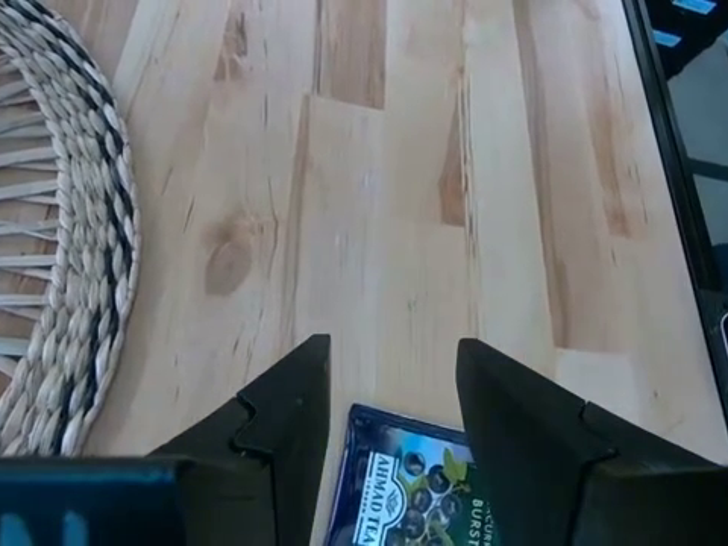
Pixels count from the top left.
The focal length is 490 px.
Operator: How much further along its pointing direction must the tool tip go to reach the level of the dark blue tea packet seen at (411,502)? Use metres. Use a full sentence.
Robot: The axial distance from the jaws to the dark blue tea packet seen at (411,502) is 0.047 metres.
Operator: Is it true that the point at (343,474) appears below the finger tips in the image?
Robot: Yes.
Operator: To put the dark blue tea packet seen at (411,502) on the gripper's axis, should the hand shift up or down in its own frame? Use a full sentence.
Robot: In the gripper's frame, the vertical direction toward the dark blue tea packet seen at (411,502) is down.
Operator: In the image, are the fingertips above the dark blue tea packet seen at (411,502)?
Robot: Yes.
